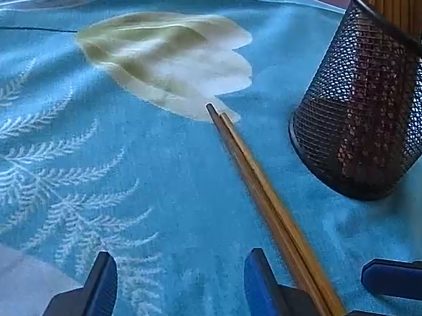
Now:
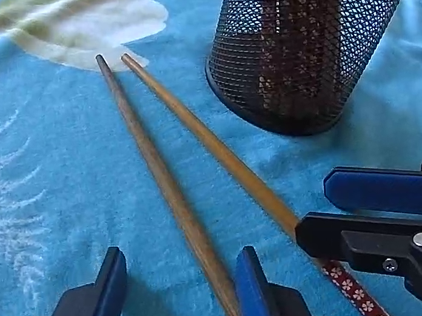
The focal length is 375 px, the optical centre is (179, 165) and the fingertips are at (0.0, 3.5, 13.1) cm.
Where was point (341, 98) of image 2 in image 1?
[402, 171]
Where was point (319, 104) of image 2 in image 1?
[386, 174]
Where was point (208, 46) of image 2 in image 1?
[291, 107]
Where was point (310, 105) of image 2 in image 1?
[380, 174]
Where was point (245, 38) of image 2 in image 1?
[332, 107]
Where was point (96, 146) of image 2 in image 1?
[204, 196]
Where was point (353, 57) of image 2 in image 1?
[417, 141]
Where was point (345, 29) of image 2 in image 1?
[414, 116]
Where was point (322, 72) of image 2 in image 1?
[392, 149]
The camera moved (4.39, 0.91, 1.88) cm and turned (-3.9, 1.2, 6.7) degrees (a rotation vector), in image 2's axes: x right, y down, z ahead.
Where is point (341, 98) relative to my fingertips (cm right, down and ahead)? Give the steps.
Match in image 1: (402, 171)
Lens distortion: too large to triangulate
Depth by eye ≈ 17.2 cm
Right of the camera ≈ 8.1 cm
Down from the camera ≈ -3.3 cm
Offset = (right, down, depth) - fingertips = (8.1, -3.3, 17.2) - (0.0, 3.5, 13.1) = (8.1, -6.8, 4.1) cm
Between the fingers? no
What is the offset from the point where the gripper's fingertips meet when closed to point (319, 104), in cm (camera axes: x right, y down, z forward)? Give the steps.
Match in image 1: (386, 174)
Lens distortion: too large to triangulate
Depth by eye ≈ 16.8 cm
Right of the camera ≈ 6.7 cm
Down from the camera ≈ -2.9 cm
Offset = (right, down, depth) - fingertips = (6.7, -2.9, 16.8) - (0.0, 3.5, 13.1) = (6.7, -6.4, 3.7) cm
Between the fingers? no
